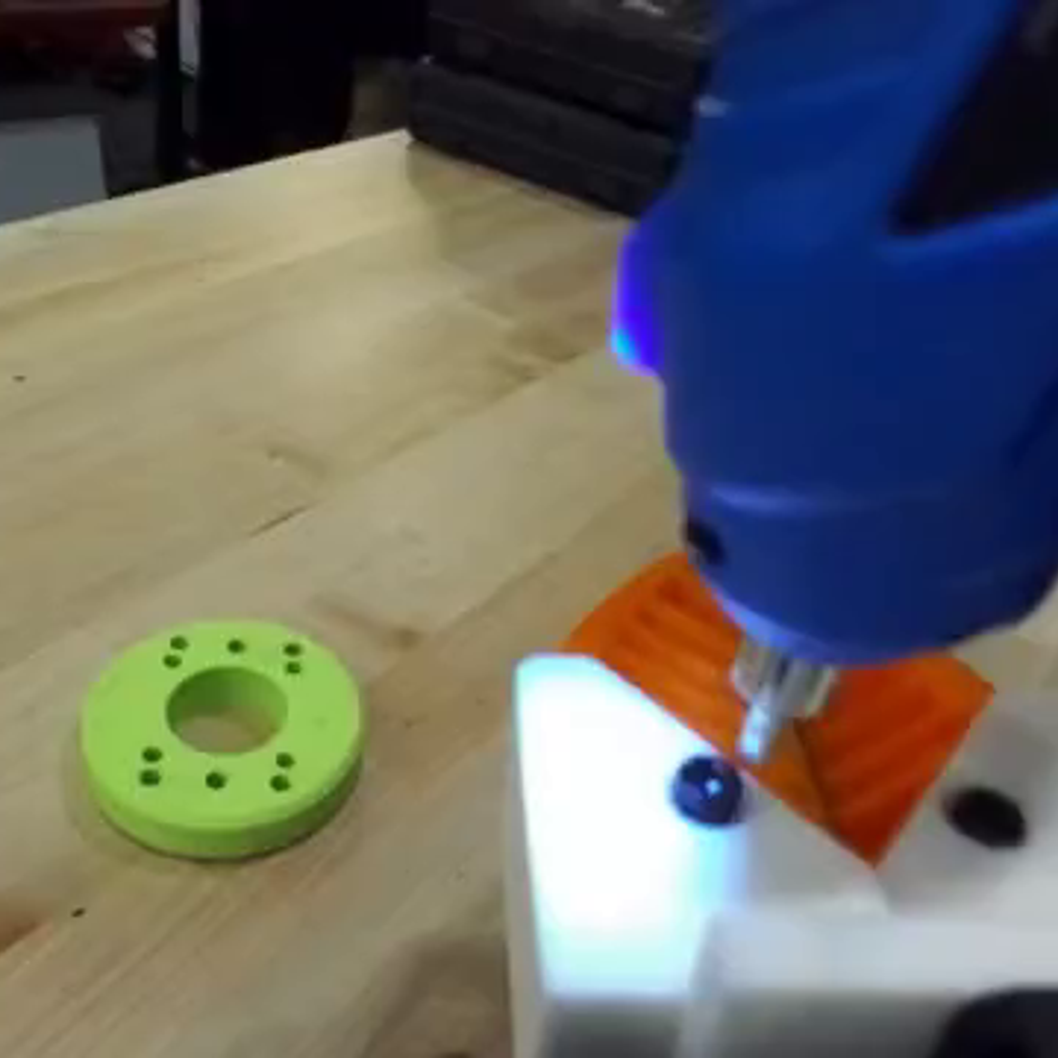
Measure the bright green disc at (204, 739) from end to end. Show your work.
Real span ≈ 8.6 cm
Edges: (80, 739), (362, 739)
Span in the image = 362 − 80 = 282 px
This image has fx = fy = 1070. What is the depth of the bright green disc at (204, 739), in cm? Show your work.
Distance from the camera = focal length × real span / span in the image = 1070 × 8.6 / 282 = 32.6 cm
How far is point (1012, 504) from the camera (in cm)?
10.8
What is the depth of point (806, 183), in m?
0.100
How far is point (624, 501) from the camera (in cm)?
50.3
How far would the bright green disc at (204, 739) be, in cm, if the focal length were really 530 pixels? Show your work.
Distance from the camera = focal length × real span / span in the image = 530 × 8.6 / 282 = 16.2 cm
